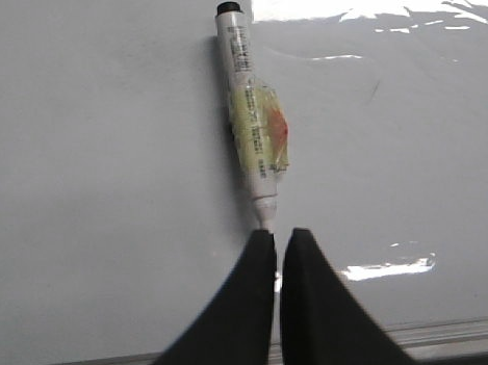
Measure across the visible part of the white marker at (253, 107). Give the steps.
Physical size ≈ 10.6 cm
Endpoints: (229, 2), (276, 200)
Apparent size = √((276 − 229)² + (200 − 2)²) = 204 px
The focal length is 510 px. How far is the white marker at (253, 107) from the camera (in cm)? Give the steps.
Distance = focal length × physical size ÷ apparent size = 510 × 10.6 ÷ 204 = 26.5 cm
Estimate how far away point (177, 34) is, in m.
0.288
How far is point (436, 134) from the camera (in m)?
0.292
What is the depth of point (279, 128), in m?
0.270
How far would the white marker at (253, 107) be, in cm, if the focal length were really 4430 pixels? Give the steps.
Distance = focal length × physical size ÷ apparent size = 4430 × 10.6 ÷ 204 = 230.2 cm
